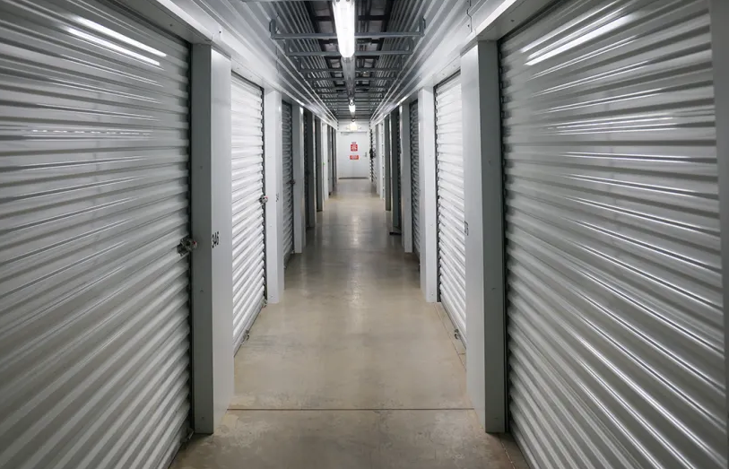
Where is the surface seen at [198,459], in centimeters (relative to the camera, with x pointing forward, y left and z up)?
(278, 92, -125)

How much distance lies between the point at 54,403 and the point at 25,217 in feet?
2.09

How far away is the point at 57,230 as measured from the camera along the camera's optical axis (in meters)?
1.67

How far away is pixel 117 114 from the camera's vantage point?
81.2 inches

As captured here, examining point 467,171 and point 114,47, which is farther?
point 467,171

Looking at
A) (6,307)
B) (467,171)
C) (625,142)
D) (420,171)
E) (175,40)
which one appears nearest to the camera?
(6,307)

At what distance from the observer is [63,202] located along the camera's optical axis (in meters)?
1.70

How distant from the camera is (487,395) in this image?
3.13m

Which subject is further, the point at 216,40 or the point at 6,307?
the point at 216,40

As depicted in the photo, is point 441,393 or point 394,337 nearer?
point 441,393

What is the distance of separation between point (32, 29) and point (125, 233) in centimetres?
91

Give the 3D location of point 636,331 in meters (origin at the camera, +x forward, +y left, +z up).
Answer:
(1.69, -0.87, -0.31)

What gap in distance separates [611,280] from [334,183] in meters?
20.4

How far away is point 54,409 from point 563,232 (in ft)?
6.81

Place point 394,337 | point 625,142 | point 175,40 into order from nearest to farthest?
point 625,142, point 175,40, point 394,337

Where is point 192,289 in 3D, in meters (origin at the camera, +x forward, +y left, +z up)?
(2.99, 1.03, -0.33)

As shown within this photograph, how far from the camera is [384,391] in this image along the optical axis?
365cm

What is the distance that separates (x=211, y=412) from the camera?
9.97 ft

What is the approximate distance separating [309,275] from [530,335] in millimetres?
4687

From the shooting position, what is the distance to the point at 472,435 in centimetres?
309

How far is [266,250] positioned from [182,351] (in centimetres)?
293

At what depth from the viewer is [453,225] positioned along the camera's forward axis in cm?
497

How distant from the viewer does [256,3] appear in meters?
3.90
